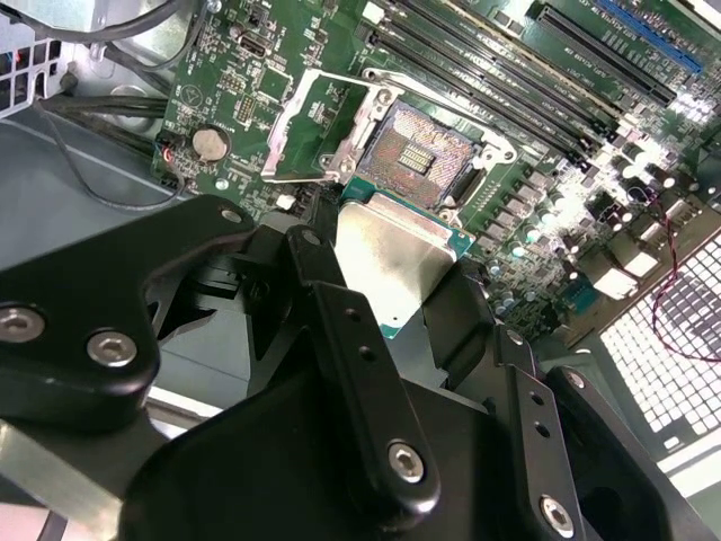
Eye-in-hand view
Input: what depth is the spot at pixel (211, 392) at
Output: roughly 7.3 in
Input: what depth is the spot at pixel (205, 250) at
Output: roughly 3.7 in
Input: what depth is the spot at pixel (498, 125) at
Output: roughly 10.1 in
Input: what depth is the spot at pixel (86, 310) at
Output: roughly 2.6 in
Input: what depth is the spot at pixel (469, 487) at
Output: roughly 2.9 in
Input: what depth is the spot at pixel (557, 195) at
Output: roughly 10.9 in
